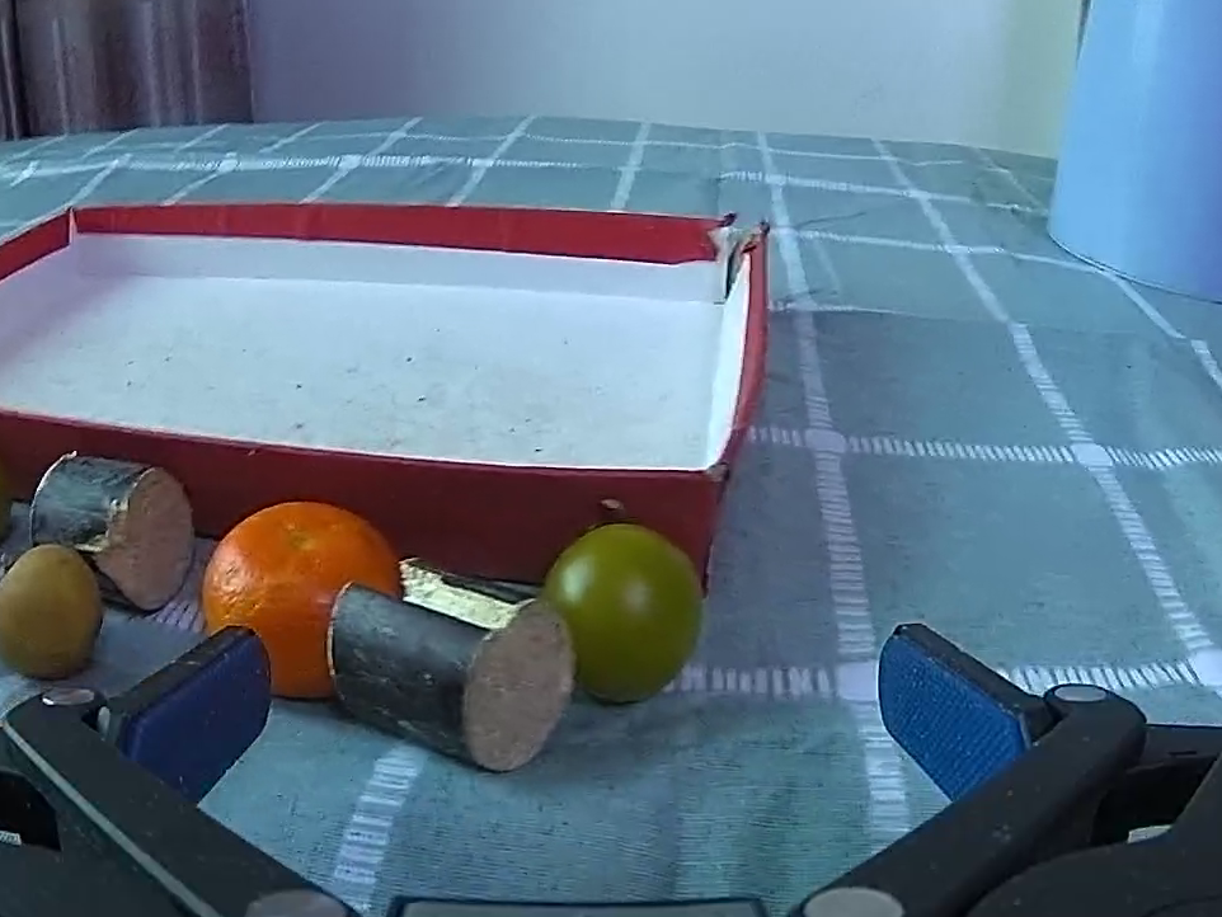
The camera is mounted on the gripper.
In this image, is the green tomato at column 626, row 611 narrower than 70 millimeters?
yes
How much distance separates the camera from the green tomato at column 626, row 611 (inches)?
approximately 7 inches
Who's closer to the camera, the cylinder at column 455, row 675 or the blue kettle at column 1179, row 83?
the cylinder
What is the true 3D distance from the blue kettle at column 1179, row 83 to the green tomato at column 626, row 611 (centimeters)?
approximately 42 centimeters
